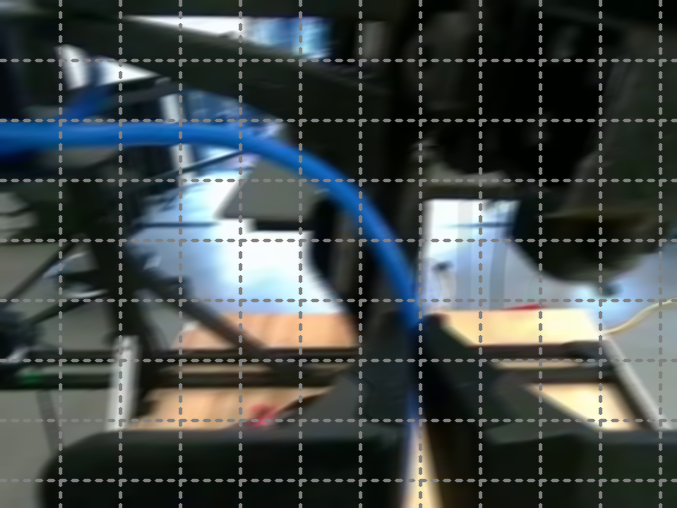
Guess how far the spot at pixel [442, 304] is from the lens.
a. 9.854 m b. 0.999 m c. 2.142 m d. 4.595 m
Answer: c. 2.142 m
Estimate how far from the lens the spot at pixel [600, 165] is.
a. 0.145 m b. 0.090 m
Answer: b. 0.090 m
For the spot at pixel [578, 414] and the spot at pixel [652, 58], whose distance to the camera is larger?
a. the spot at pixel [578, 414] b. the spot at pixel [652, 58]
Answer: a. the spot at pixel [578, 414]
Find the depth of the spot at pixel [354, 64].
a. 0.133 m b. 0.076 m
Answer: a. 0.133 m
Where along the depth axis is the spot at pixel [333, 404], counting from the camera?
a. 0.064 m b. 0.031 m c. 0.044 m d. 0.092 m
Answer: a. 0.064 m
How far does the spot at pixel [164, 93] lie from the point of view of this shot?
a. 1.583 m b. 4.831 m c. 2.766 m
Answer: c. 2.766 m
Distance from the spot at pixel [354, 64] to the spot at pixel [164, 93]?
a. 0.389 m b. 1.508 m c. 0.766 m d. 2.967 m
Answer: d. 2.967 m
